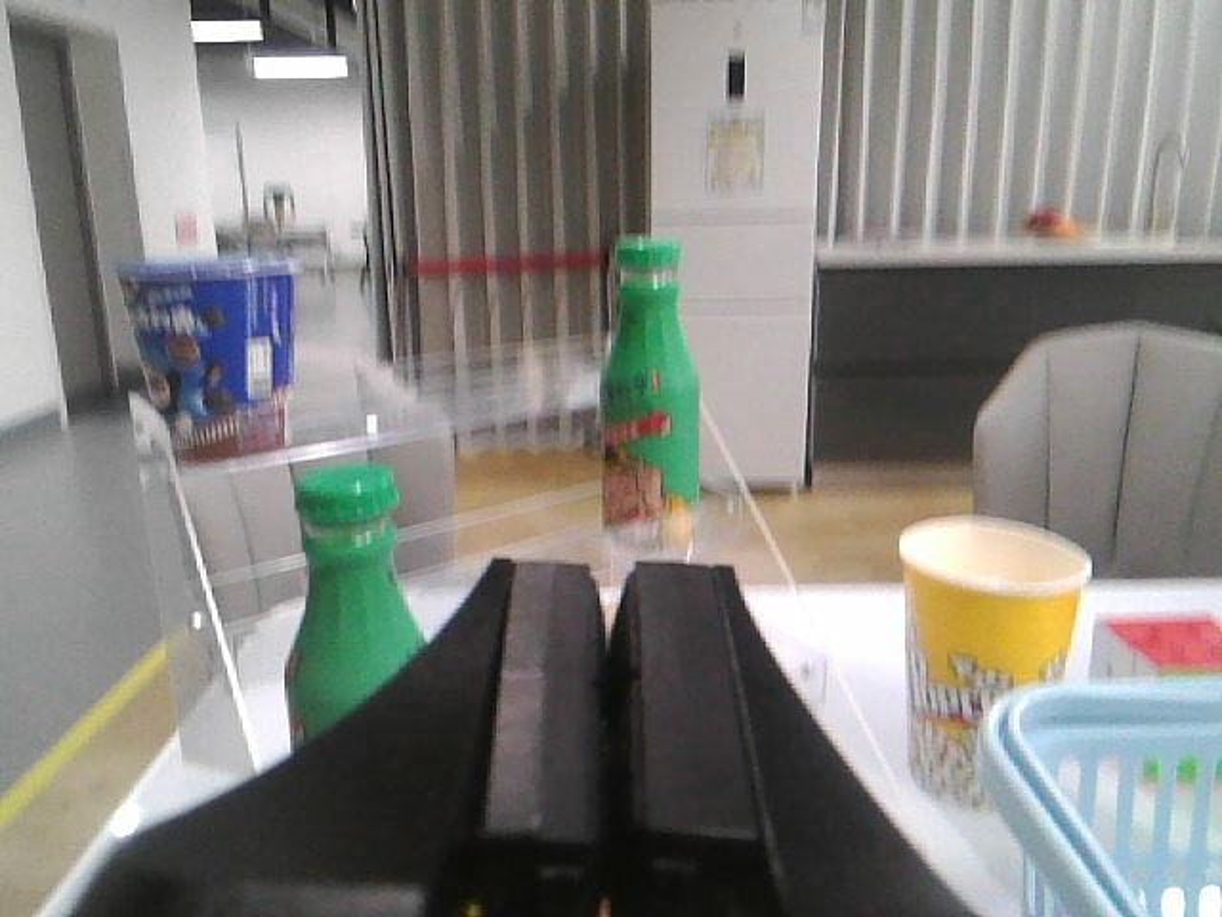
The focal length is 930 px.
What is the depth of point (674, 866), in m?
0.068
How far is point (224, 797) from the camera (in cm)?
6.7
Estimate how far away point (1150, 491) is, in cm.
170.7
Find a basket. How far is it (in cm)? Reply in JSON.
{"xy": [1096, 772], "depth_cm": 45.2}
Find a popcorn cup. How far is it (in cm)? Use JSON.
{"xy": [990, 593], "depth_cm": 59.6}
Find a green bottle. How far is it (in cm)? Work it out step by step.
Position in the image: (652, 383)
Opposite edges: (651, 239), (651, 522)
Apparent size = 522 - 239 = 283 px
Actual size: about 17.9 cm
Depth = focal length * actual size / apparent size = 930 * 17.9 / 283 = 58.8 cm
